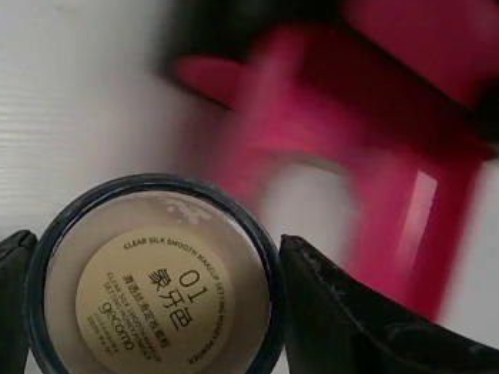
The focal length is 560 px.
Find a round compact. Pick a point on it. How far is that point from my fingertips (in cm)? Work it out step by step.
Where the fingertips would meet: pixel (158, 247), depth ≈ 14.9 cm
Round compact: pixel (156, 291), depth ≈ 12.3 cm
Forward = object depth - fingertip depth = 12.3 - 14.9 = -2.6 cm
Right of the fingertips ≈ 0.0 cm
Down from the fingertips ≈ 0.7 cm
Distance = √(forward² + right² + down²) = √((-2.6)² + 0.0² + 0.7²) = 2.7 cm
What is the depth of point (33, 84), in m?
0.272
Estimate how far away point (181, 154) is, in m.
0.320
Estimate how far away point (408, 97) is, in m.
0.312
